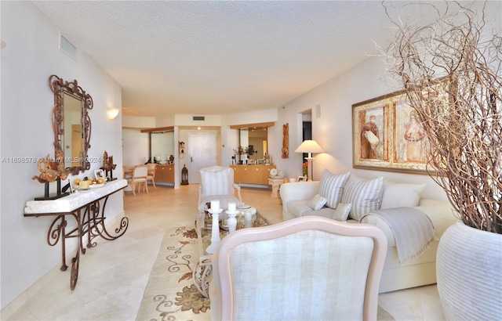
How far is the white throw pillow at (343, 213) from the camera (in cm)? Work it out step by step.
Endpoints: (345, 203), (338, 220)
Real span ≈ 20.2 cm
Span in the image = sqrt((345 - 338)^2 + (220 - 203)^2) = 18 px
Focal length ≈ 240 px
Distance = focal length * real span / span in the image = 240 * 20.2 / 18 = 269.3 cm
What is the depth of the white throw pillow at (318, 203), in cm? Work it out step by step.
Endpoints: (323, 196), (312, 209)
Real span ≈ 21.3 cm
Span in the image = sqrt((323 - 312)^2 + (209 - 196)^2) = 17 px
Distance = focal length * real span / span in the image = 240 * 21.3 / 17 = 300.7 cm
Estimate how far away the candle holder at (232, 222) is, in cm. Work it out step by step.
Endpoints: (227, 210), (230, 233)
Real span ≈ 20.3 cm
Span in the image = sqrt((230 - 227)^2 + (233 - 210)^2) = 23 px
Distance = focal length * real span / span in the image = 240 * 20.3 / 23 = 211.8 cm
